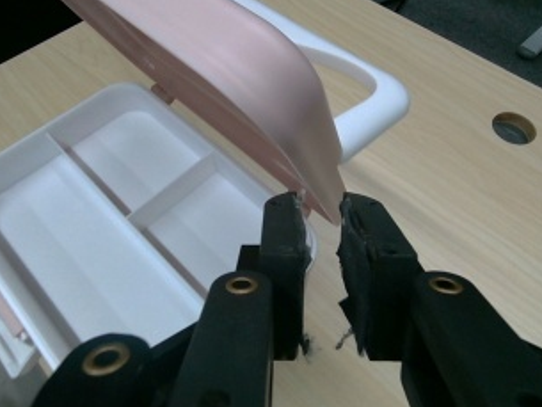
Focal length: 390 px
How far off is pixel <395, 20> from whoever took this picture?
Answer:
Looks like 53.8 cm.
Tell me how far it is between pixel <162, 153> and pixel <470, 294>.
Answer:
I'd say 27.1 cm.
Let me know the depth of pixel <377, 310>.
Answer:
Around 7.9 cm.
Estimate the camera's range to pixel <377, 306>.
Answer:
About 7.9 cm from the camera.
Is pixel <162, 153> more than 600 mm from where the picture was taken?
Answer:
no
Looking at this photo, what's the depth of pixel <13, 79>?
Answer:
51.1 cm.
